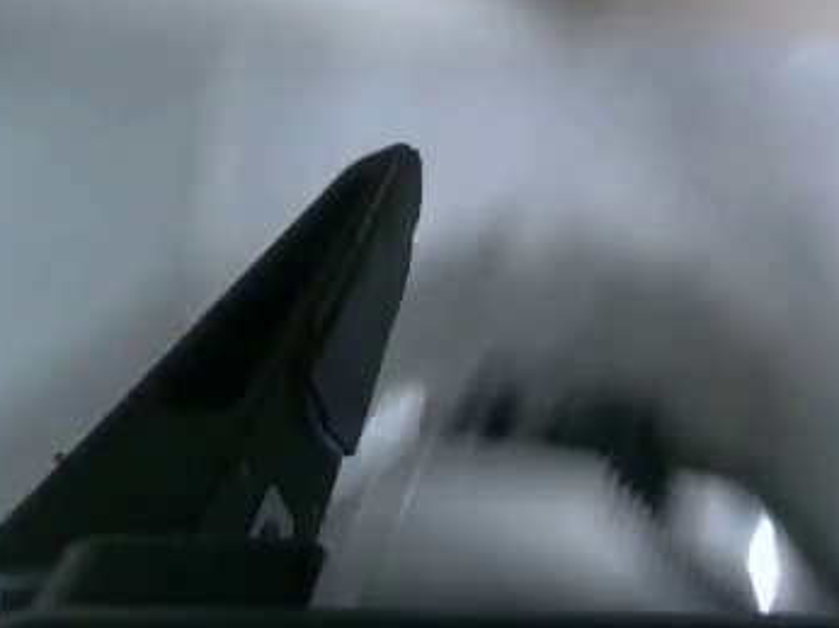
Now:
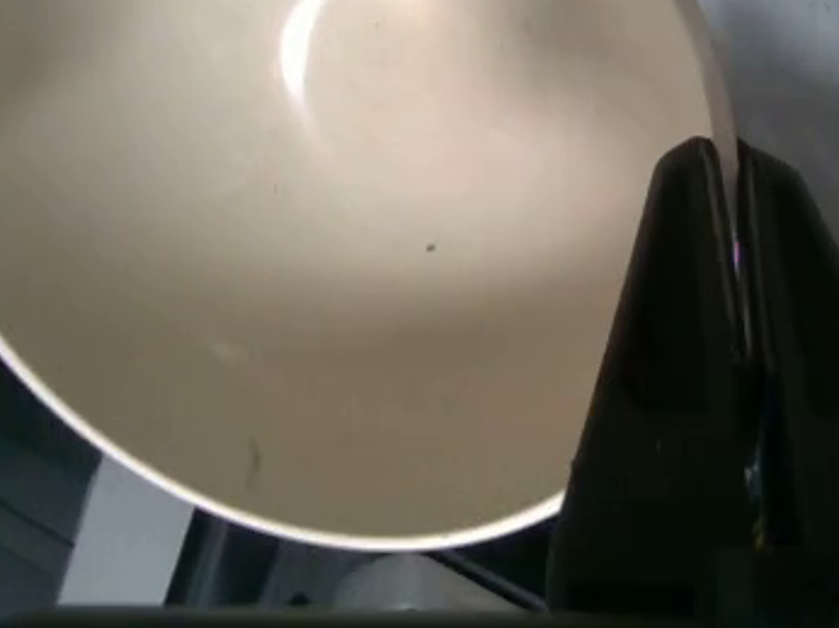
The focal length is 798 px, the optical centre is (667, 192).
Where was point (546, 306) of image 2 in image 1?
out of view
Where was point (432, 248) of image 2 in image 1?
out of view
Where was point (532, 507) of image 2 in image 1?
out of view
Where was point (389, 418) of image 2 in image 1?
out of view
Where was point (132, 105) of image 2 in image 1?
out of view
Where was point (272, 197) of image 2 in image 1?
out of view
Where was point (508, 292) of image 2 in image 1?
out of view
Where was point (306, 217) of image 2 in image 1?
out of view
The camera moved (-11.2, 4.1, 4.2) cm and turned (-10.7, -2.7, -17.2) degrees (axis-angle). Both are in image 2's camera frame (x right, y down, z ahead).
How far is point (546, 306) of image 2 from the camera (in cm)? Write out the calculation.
Same point in image 1: out of view, so can't triangulate
Depth: about 17.9 cm
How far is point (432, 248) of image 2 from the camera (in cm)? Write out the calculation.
Same point in image 1: out of view, so can't triangulate
Depth: about 19.3 cm
